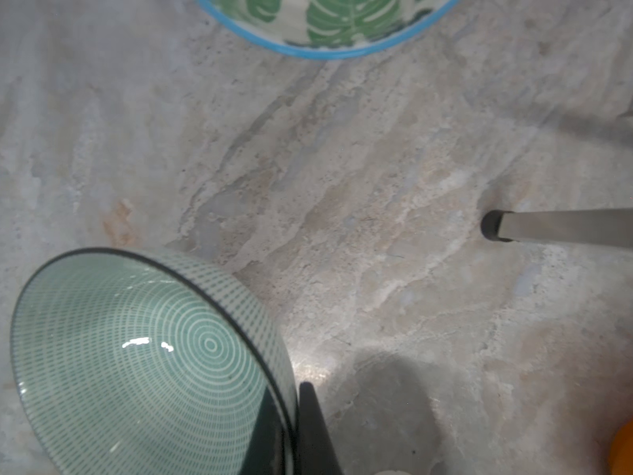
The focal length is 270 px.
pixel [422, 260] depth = 15.8 cm
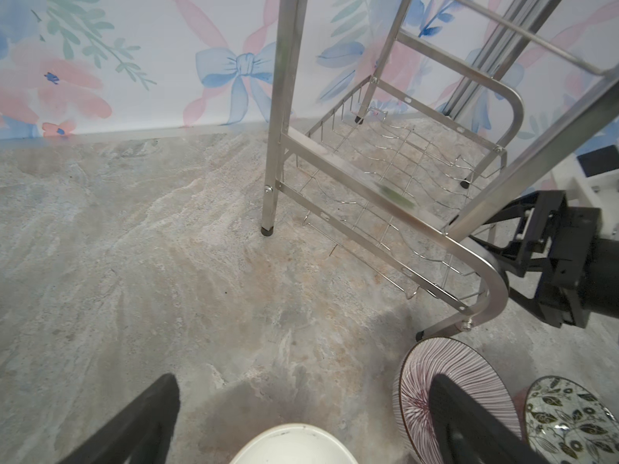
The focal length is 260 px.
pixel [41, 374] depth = 21.7 cm
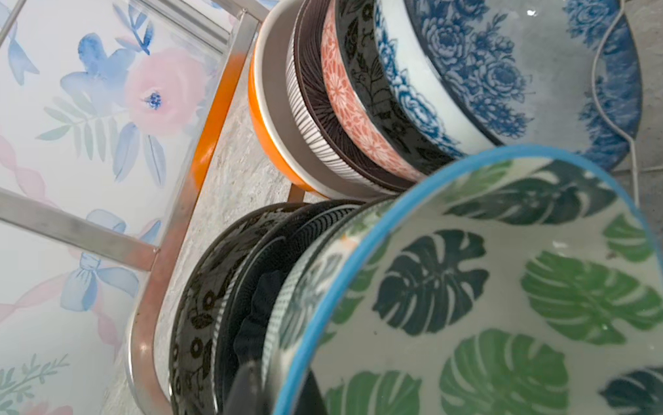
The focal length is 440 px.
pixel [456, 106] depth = 14.0 cm
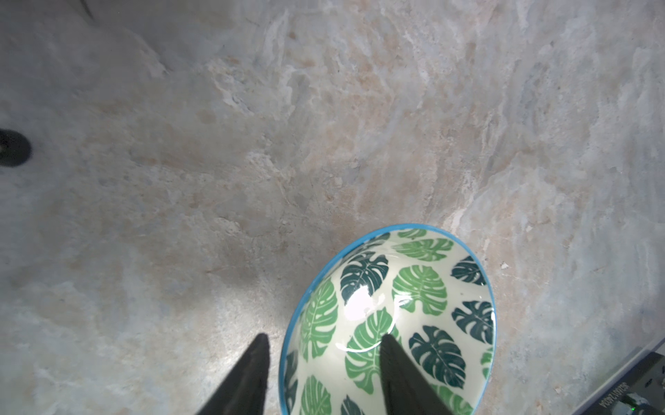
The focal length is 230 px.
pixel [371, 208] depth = 16.8 cm
